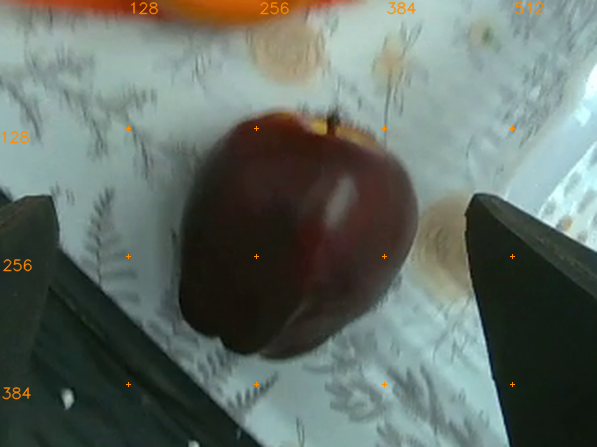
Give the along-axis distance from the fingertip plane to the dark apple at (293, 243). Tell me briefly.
Around 3.4 centimeters forward.
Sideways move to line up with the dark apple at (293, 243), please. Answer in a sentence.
It comes to 1.0 centimeters right.
